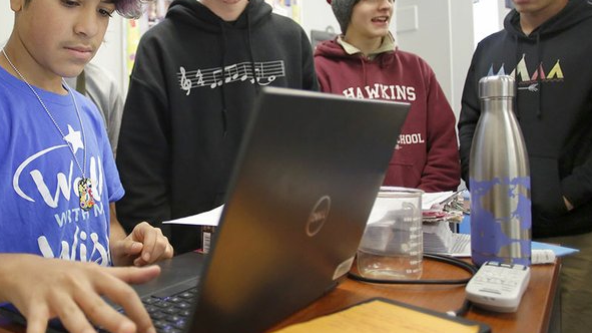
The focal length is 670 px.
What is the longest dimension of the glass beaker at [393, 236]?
around 115 millimeters
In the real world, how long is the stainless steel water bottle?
around 235 millimeters
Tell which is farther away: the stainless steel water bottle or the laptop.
the stainless steel water bottle
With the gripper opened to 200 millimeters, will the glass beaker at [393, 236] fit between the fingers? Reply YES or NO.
YES
